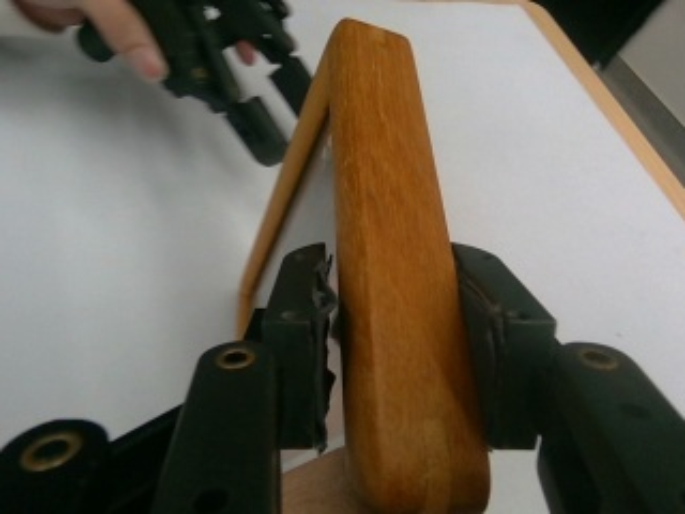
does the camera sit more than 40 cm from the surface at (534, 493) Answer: no
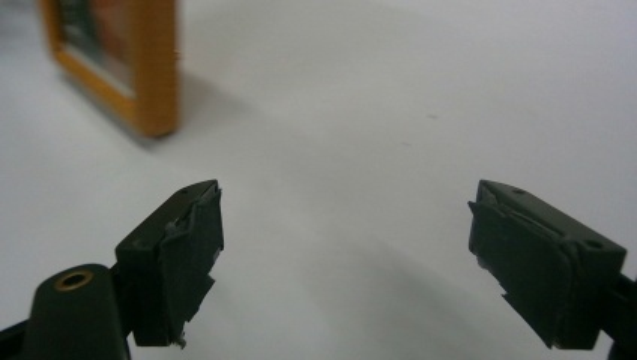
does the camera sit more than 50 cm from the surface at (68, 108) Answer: no
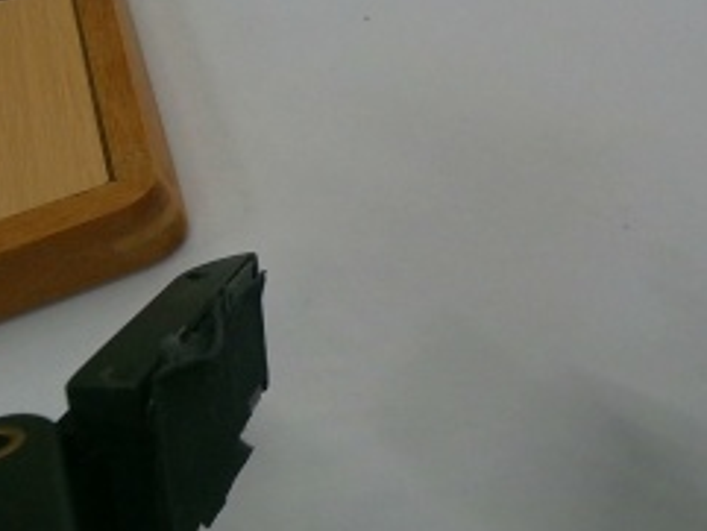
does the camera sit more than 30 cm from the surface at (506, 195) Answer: no
